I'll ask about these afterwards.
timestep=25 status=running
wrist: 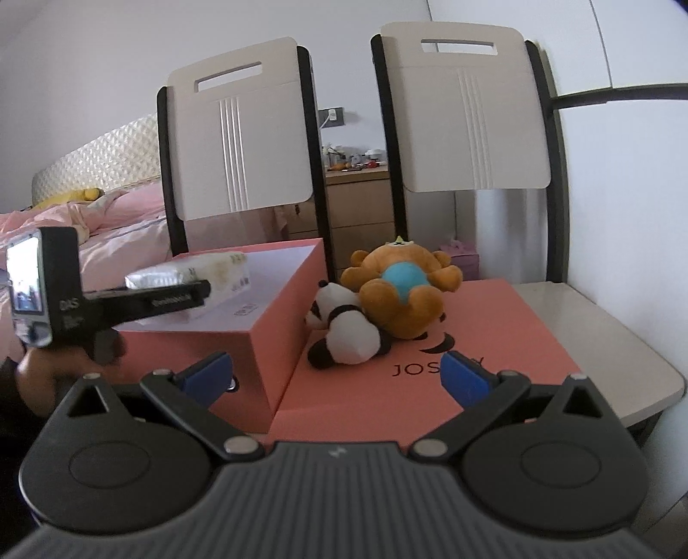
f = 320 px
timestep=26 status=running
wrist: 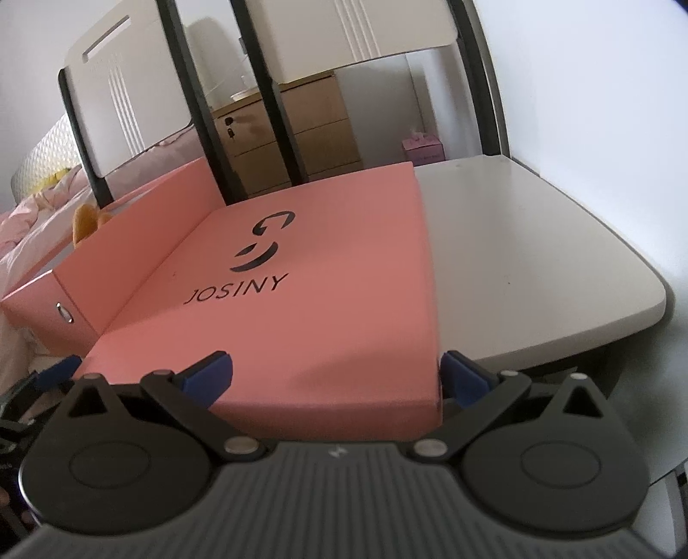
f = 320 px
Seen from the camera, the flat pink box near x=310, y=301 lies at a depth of 176 millimeters.
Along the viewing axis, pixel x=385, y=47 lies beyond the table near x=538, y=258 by 163 millimeters.
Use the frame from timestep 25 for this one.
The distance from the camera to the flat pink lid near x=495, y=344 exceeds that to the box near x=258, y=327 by 59 millimeters.
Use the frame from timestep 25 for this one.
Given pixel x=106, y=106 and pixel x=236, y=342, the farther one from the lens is pixel x=106, y=106.
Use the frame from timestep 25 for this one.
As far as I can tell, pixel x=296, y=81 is 510 millimeters from the camera.
